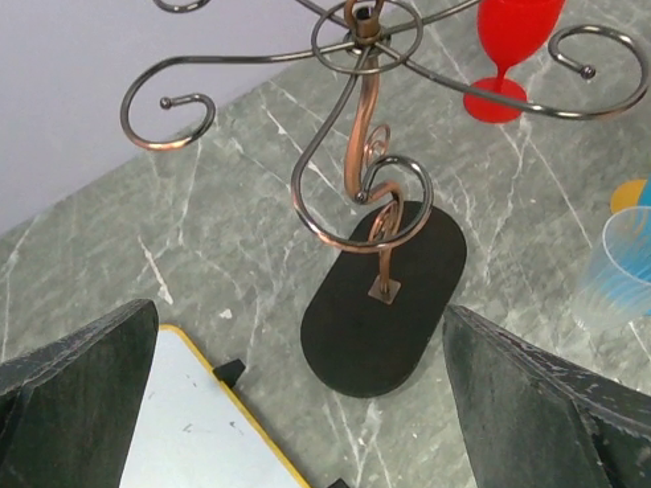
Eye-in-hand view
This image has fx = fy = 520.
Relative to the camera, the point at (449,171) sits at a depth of 23.7 in.
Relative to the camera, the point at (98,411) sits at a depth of 4.3 in.
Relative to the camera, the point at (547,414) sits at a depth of 3.5 in.
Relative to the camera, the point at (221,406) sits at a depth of 18.4 in.
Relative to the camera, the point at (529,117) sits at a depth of 24.6 in.
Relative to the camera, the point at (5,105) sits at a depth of 20.8 in.
